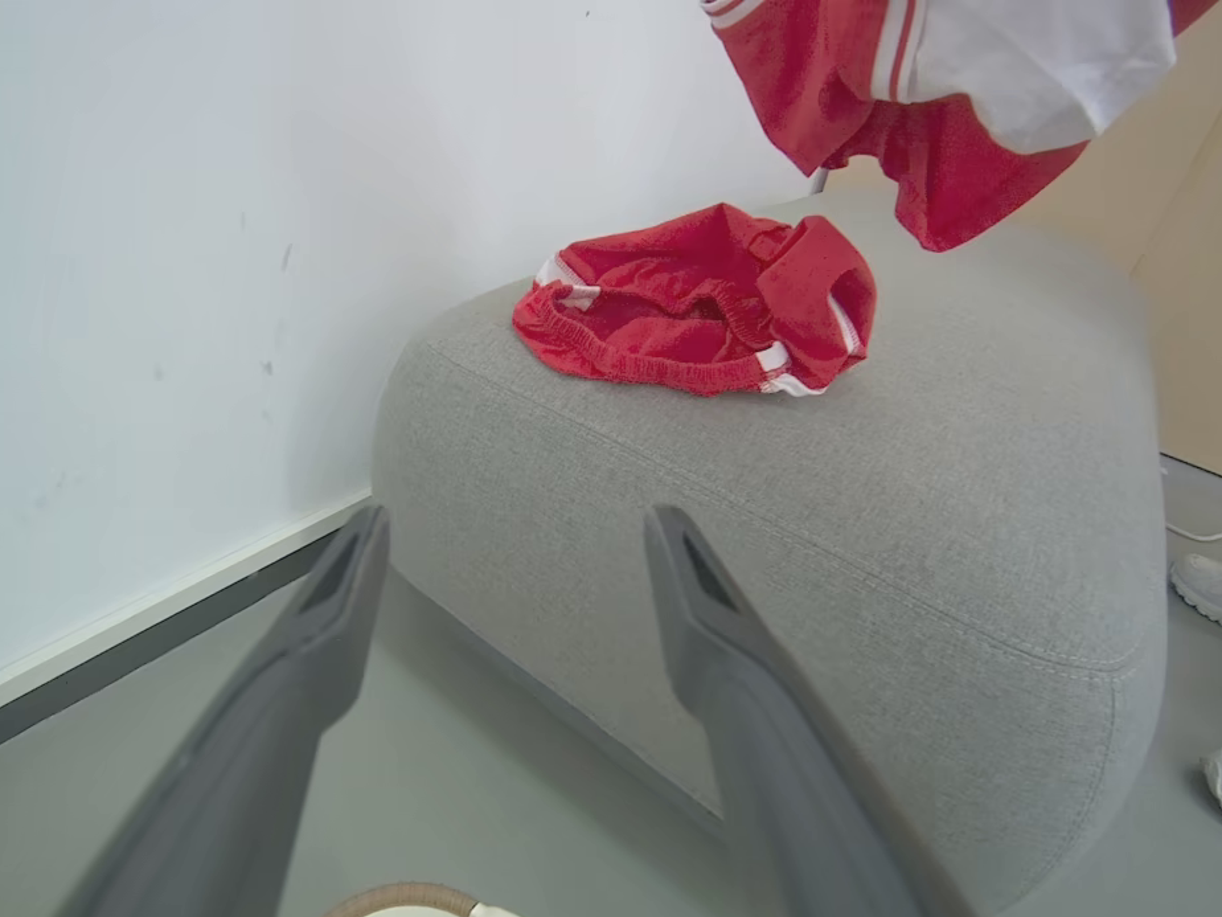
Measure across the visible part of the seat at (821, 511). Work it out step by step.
Real size: about 52.1 cm
Edge pixels: (393, 372), (1165, 624)
Size in pixels = sqrt((1165 - 393)^2 + (624 - 372)^2) = 812 px
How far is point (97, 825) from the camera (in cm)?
48.9
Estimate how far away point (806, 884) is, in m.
0.06
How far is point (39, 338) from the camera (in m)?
0.43
